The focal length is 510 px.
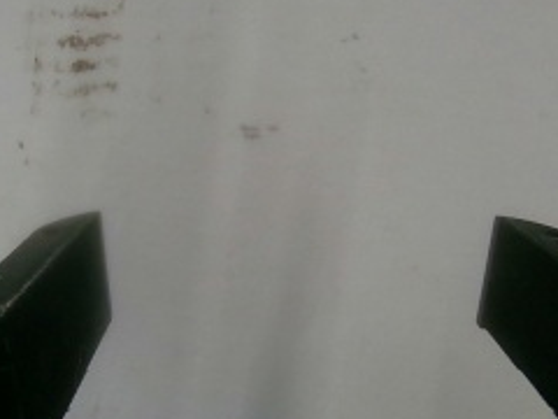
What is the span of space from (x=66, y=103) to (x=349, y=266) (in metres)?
0.144

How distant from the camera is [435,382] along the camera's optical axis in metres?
0.215

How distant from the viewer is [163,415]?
21.3 centimetres

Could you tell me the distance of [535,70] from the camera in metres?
0.223

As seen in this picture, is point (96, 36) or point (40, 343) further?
point (96, 36)

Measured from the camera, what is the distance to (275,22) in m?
0.223

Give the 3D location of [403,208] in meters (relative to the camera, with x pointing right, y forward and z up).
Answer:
(0.052, 0.219, 0.000)

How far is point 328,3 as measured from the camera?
22.4cm

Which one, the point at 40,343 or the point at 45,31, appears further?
the point at 45,31

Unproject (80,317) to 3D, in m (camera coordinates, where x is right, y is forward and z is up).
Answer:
(-0.036, 0.088, -0.020)

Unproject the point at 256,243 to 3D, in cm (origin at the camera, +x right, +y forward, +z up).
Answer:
(-1.0, 21.8, -1.5)

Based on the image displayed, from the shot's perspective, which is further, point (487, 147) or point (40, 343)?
point (487, 147)

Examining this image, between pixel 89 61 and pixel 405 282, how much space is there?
0.553ft

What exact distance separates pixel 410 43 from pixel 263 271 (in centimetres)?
11.6

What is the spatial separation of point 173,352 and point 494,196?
0.500ft

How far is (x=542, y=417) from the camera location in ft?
0.705

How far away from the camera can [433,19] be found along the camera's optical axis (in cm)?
22.3

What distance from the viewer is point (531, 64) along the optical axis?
22.3 centimetres

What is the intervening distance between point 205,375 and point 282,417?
0.037 meters

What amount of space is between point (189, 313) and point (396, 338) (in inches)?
3.50

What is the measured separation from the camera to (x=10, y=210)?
218 mm
